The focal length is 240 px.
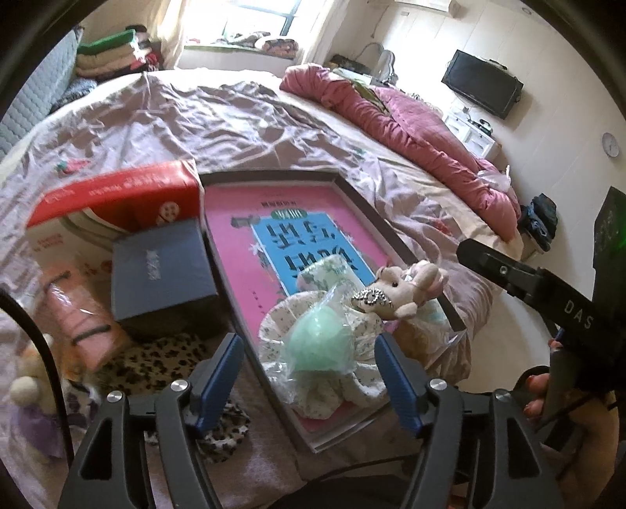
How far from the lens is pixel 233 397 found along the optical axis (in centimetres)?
15.4

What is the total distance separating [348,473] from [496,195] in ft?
2.905

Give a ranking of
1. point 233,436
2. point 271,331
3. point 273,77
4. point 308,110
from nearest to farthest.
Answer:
point 233,436 < point 271,331 < point 308,110 < point 273,77

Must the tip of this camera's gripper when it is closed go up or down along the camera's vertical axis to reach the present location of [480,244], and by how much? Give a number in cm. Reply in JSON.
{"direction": "up", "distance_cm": 5.3}

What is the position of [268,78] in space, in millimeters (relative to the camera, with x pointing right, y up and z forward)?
(-283, 1328, 1216)

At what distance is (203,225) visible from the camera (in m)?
0.195

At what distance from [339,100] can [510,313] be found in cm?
168.5

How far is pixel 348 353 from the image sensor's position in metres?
0.151

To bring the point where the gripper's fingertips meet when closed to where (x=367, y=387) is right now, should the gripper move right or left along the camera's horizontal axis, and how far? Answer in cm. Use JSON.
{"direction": "right", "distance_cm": 4.1}

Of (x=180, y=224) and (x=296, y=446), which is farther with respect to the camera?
(x=180, y=224)

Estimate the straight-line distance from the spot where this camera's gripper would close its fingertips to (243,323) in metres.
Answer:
0.055

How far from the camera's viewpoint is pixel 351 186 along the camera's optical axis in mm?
350

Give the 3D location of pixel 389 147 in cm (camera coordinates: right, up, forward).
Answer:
(29.3, 46.4, 76.6)

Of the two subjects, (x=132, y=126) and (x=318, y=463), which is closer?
(x=318, y=463)

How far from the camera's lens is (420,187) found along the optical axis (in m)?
0.563

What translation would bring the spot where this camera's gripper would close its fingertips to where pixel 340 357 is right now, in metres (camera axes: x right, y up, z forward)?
(0.019, -0.018, 0.014)

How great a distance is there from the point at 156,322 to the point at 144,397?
82 mm

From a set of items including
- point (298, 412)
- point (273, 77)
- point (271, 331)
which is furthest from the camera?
point (273, 77)

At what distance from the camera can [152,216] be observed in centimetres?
15.7

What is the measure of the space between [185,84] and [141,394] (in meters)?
0.984

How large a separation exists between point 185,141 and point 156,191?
1.043 ft

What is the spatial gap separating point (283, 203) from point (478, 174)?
922 mm

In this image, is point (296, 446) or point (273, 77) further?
point (273, 77)

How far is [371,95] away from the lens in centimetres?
91.1

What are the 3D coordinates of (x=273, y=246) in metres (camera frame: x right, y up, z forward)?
(-0.040, 0.029, 0.256)

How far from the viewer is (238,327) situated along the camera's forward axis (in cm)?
16.6

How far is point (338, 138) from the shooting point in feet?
2.057
